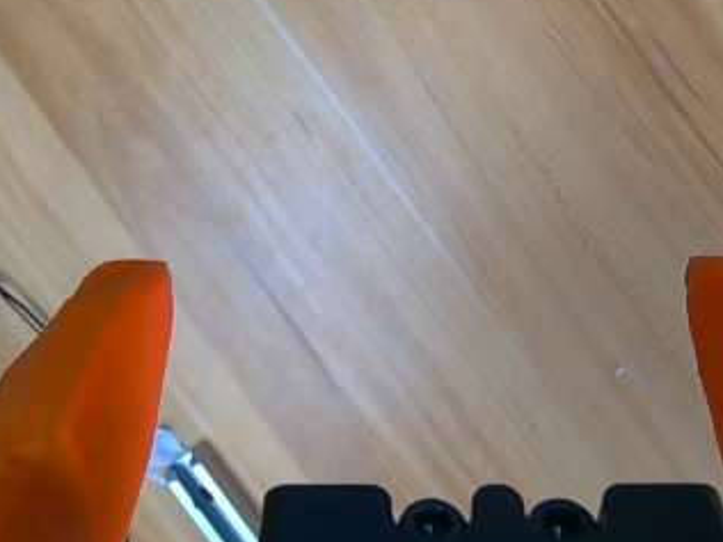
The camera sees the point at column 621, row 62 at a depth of 31 centimeters.
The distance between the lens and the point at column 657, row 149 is 31 centimeters.
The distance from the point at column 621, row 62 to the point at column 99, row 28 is 19 centimeters.
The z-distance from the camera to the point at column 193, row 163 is 33 centimeters.
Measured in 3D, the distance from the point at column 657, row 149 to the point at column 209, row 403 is 19 centimeters.
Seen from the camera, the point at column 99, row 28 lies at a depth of 33 centimeters.
